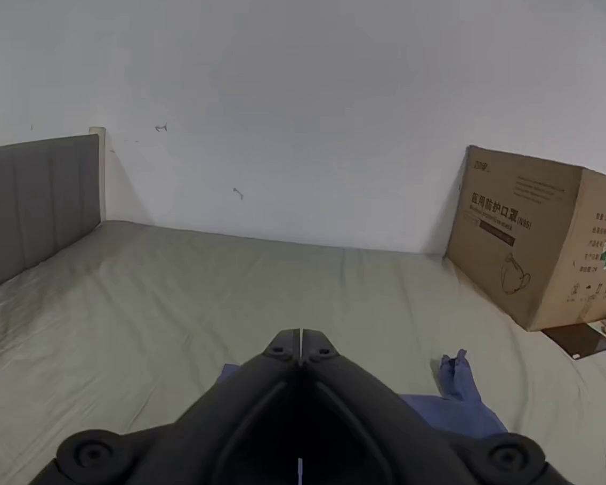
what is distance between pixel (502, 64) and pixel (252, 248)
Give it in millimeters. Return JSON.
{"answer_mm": 1327}

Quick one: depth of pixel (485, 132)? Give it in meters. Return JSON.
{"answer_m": 1.105}

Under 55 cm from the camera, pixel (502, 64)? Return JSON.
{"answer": false}

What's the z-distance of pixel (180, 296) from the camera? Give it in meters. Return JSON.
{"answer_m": 0.728}

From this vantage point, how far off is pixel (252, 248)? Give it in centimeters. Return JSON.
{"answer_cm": 108.6}

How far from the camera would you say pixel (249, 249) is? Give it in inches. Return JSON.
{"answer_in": 42.2}

